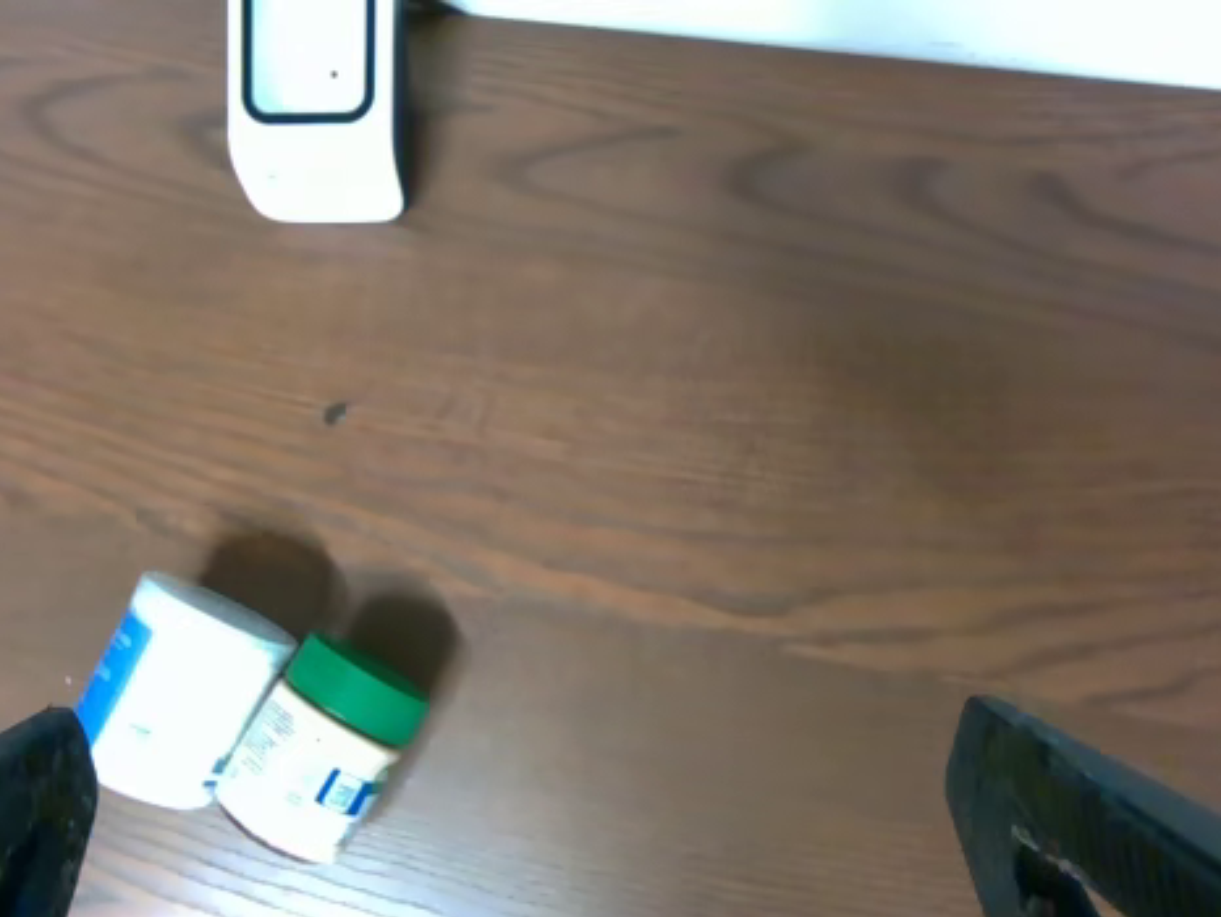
The overall length of the green lid at 365,695 works out to 66 mm.
The true width of the green lid at 365,695 is 32 mm.
